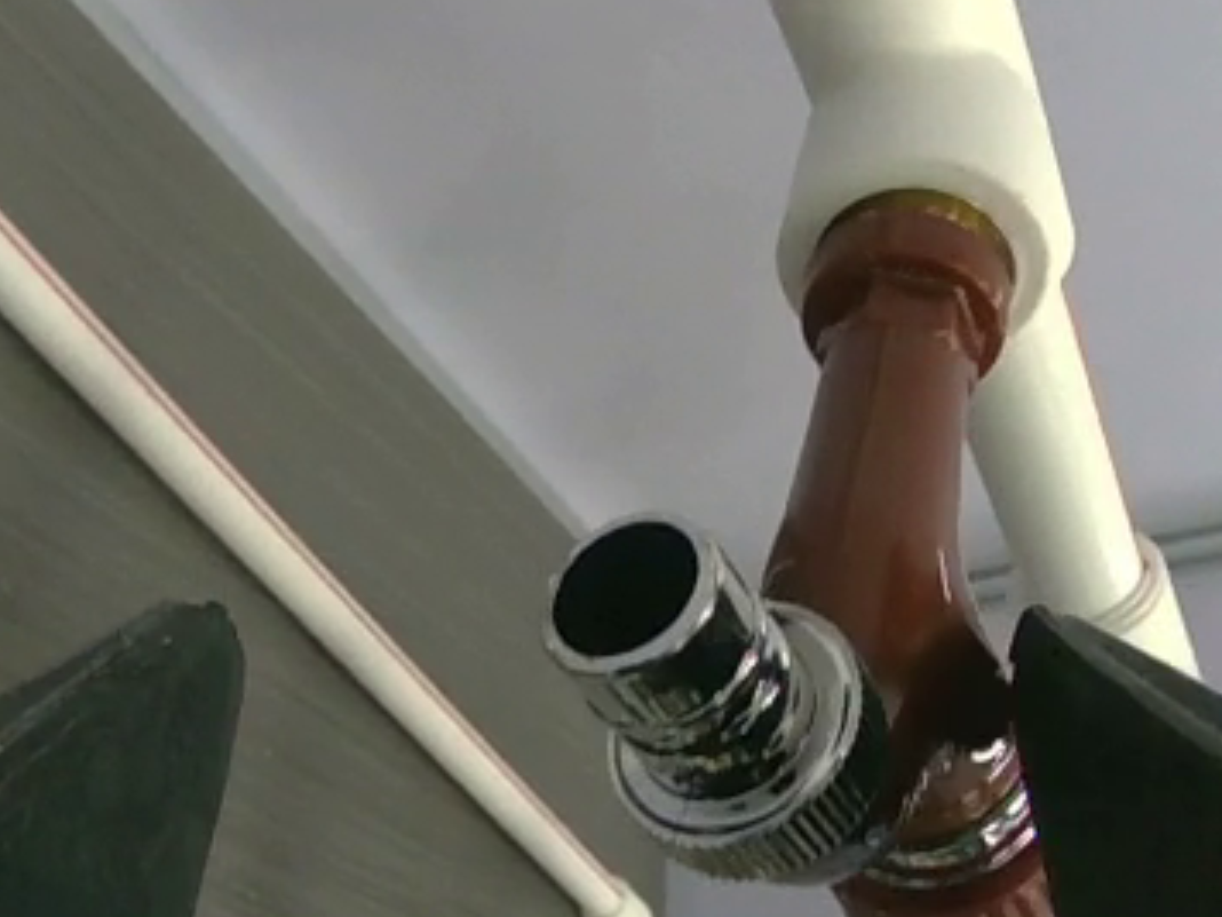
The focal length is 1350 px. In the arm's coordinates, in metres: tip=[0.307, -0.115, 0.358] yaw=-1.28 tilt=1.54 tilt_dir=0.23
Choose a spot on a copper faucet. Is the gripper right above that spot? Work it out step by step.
Copper faucet: at (897, 513)
Going straight down, the gripper lands at: (621, 646)
Offset right in the image: about 0.009 m
Offset up in the image: about 0.014 m
Image right, in the arm's axes = (cos(yaw), sin(yaw)) = (cos(-1.28), sin(-1.28)) = (0.287, -0.958)
Image up, in the arm's axes = (-sin(yaw), cos(yaw)) = (0.958, 0.287)
Move = offset right * image right + offset up * image up = 0.009 * (0.287, -0.958) + 0.014 * (0.958, 0.287) = (0.016, -0.005) m
Goal = tip + move = (0.307, -0.115) + (0.016, -0.005) = (0.323, -0.120) m
Length of the move = sqrt(0.016^2 + (-0.005)^2) = 0.017 m
Lined up (within 0.02 m)? 0.017 < 0.02, so yes
